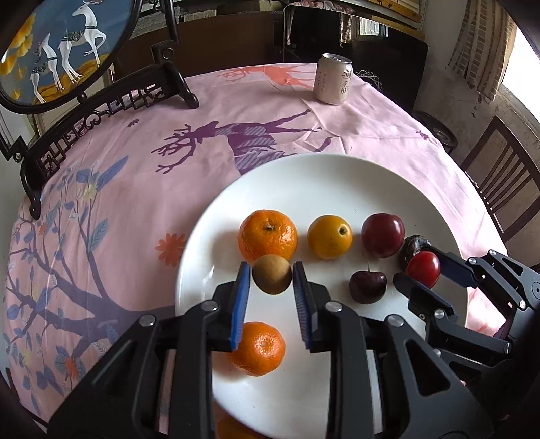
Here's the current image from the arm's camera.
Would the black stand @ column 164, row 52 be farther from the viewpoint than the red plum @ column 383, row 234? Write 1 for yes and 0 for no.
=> 1
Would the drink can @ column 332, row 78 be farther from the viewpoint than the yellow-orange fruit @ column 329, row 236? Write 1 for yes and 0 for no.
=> 1
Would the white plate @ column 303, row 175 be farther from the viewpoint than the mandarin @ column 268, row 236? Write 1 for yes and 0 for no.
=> 1
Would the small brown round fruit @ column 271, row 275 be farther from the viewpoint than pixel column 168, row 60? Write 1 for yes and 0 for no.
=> 0
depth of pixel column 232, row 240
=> Pixel column 232, row 240 sits about 16.8 centimetres away.
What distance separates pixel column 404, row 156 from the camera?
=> Roughly 25.3 centimetres from the viewpoint.
